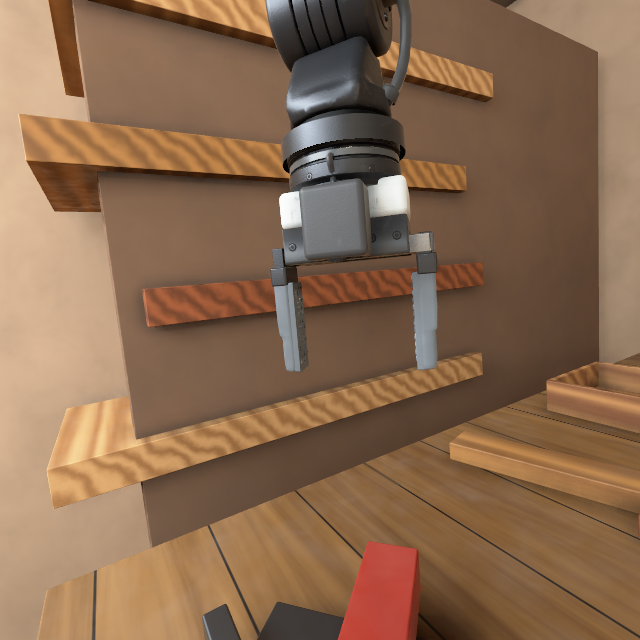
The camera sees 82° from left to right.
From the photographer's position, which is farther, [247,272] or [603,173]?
[603,173]

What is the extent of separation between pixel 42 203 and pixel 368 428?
103.8 centimetres

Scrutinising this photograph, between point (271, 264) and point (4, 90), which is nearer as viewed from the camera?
point (271, 264)

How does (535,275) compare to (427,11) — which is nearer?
(427,11)

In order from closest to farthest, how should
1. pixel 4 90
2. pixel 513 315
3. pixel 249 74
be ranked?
pixel 249 74
pixel 4 90
pixel 513 315

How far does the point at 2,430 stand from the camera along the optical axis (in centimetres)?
94.9

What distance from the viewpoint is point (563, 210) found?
4.608 ft

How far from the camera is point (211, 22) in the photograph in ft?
2.303

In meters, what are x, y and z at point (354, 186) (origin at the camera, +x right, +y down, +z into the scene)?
(0.016, -0.062, 0.172)

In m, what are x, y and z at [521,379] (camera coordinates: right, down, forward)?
(0.719, 0.212, 1.321)

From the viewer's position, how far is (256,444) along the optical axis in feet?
2.586

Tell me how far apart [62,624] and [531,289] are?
1452mm

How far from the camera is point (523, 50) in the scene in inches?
48.49

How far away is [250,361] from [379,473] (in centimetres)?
40.1

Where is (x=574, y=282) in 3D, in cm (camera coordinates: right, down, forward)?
(101.2, -14.9, 147.2)

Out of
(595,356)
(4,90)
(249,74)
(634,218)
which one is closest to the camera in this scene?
(249,74)

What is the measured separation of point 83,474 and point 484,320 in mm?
1127

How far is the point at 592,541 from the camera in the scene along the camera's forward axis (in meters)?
0.346

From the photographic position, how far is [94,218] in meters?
1.026

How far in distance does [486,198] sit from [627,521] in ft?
3.350

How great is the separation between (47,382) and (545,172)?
172.6cm

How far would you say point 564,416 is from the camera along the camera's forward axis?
2.052 ft

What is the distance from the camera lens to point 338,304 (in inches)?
35.88
